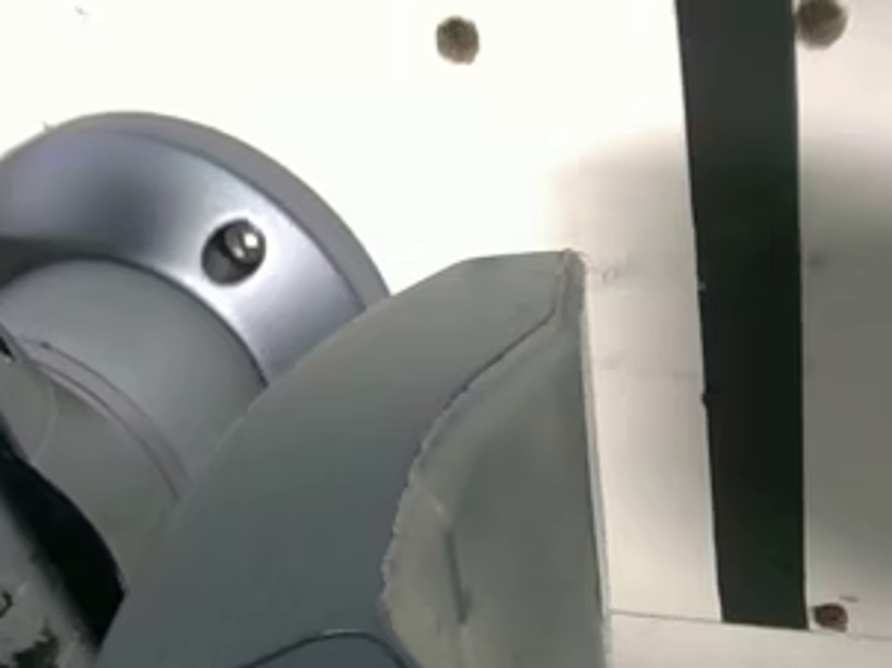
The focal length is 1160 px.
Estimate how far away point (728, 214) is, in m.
0.216
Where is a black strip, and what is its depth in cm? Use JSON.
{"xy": [745, 285], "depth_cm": 22.3}
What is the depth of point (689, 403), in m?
0.241
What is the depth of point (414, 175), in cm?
22.8
